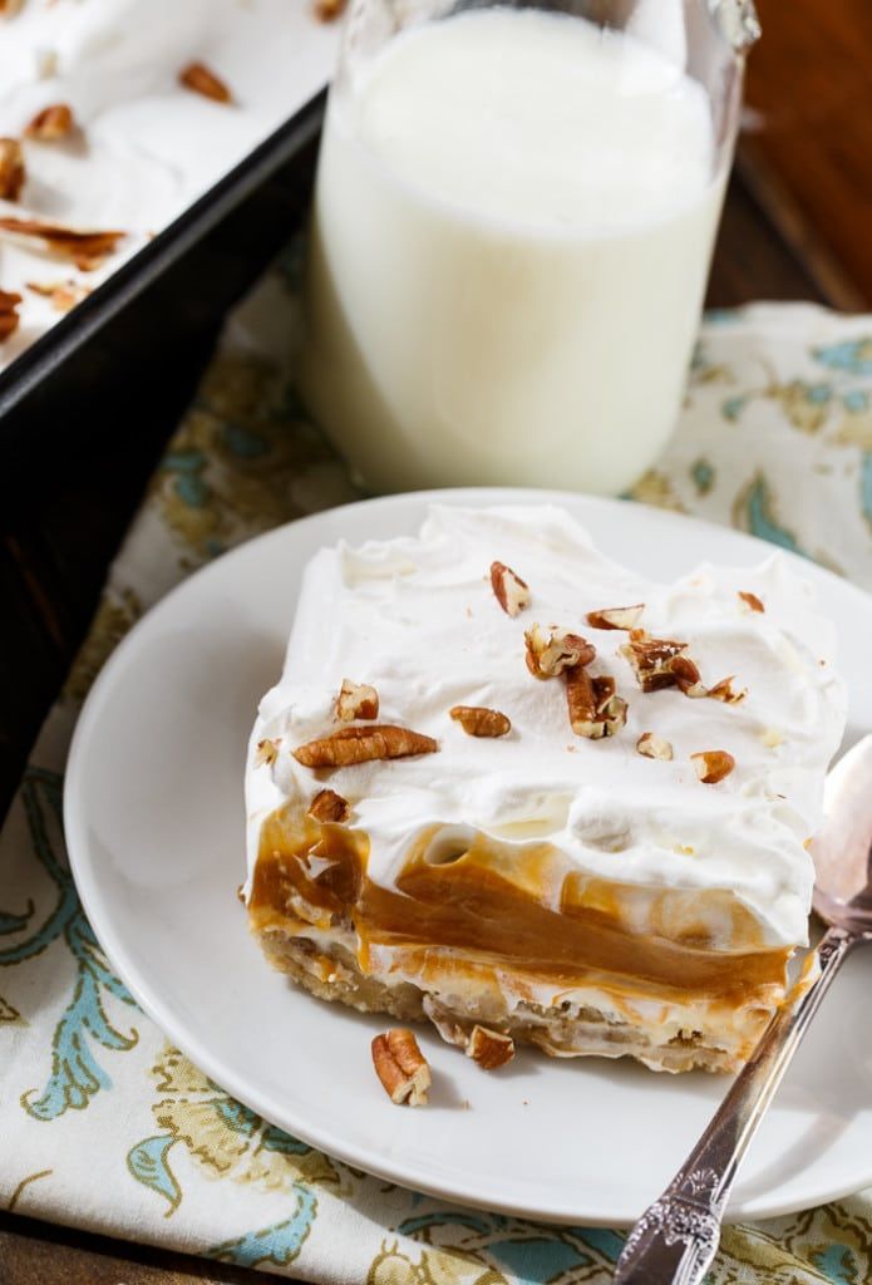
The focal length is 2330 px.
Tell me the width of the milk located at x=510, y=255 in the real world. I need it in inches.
2.5 inches

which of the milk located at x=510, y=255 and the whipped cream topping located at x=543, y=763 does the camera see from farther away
the milk

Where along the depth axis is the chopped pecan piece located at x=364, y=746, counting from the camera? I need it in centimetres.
31.2 centimetres

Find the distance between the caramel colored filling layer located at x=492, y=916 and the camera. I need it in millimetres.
313 millimetres

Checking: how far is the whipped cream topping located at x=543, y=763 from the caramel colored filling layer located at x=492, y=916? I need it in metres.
0.022 metres

